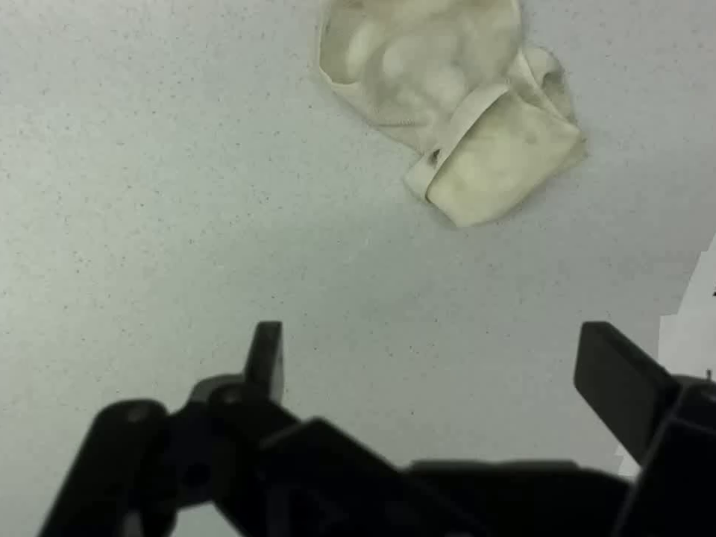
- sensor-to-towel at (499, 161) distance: 45.8 centimetres
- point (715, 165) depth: 52.8 centimetres
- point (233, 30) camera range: 41.4 centimetres
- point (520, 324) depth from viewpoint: 55.6 centimetres
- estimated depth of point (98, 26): 39.4 centimetres
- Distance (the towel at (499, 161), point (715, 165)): 22.4 centimetres
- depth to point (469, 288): 52.9 centimetres
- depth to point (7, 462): 51.2 centimetres
